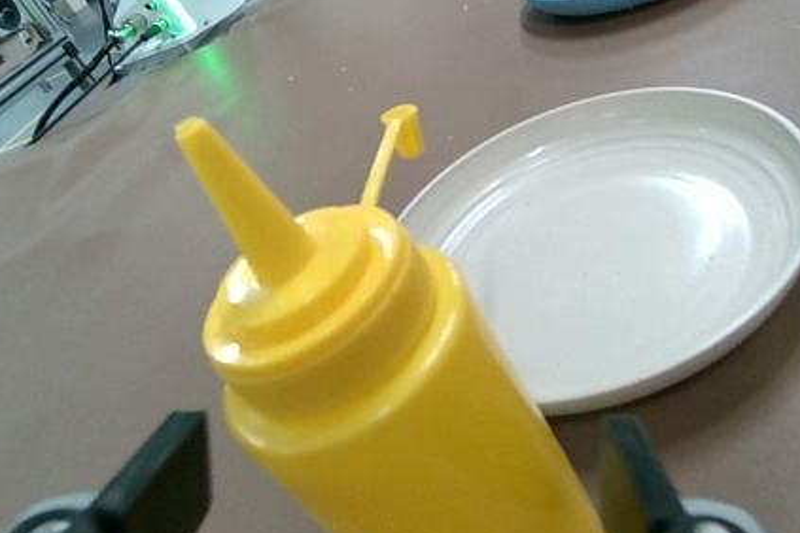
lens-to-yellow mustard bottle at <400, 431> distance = 10.8 cm
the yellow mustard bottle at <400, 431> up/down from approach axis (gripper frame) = Up by 2.7 cm
